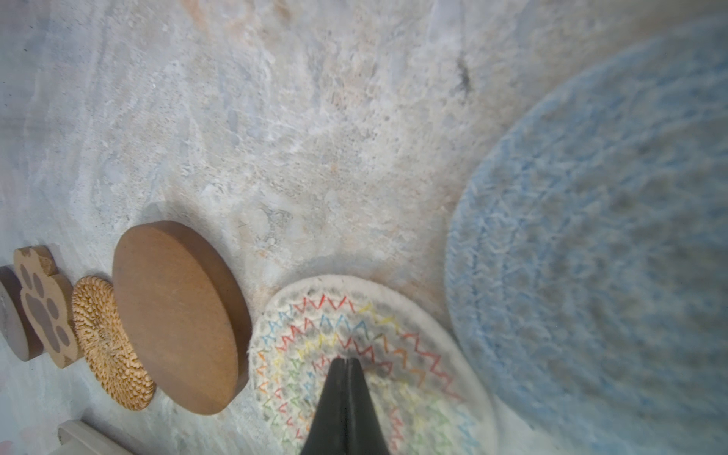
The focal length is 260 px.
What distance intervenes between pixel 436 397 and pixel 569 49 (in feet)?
0.333

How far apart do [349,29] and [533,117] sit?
6.0 centimetres

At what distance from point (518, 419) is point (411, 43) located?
113 mm

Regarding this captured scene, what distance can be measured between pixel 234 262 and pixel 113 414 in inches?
10.14

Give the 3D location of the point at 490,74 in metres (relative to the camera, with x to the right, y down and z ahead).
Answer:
(0.039, -0.039, 0.068)

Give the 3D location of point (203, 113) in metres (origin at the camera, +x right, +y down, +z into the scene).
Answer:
(-0.063, -0.048, 0.115)

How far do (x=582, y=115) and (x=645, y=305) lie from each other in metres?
0.046

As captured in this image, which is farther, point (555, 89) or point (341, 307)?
point (341, 307)

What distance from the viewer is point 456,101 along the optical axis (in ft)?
0.240

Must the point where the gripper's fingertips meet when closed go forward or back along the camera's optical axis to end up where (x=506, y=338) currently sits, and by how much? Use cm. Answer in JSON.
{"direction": "back", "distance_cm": 1.9}

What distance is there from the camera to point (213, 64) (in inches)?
4.23

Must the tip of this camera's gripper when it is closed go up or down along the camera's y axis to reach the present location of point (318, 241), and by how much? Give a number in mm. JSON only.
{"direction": "up", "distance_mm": 45}

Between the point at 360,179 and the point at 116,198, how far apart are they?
0.166 m

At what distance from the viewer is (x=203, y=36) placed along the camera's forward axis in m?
0.107

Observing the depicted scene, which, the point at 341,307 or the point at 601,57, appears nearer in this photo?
the point at 601,57

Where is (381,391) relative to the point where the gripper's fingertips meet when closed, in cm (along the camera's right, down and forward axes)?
(1.5, 0.8, 0.3)

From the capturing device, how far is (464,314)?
0.263 ft

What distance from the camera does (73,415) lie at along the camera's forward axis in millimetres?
310

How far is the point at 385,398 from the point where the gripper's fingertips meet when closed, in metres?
0.020

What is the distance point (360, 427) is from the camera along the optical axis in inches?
2.46

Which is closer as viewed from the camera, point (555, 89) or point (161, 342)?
point (555, 89)

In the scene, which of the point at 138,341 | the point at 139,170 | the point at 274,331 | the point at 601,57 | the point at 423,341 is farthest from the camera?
the point at 138,341

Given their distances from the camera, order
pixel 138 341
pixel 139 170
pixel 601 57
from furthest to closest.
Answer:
pixel 138 341, pixel 139 170, pixel 601 57

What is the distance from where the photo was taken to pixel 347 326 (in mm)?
97

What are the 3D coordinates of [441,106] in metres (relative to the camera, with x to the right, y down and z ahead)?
(0.029, -0.033, 0.075)

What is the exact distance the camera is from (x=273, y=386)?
122 millimetres

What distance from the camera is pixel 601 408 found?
6.8 centimetres
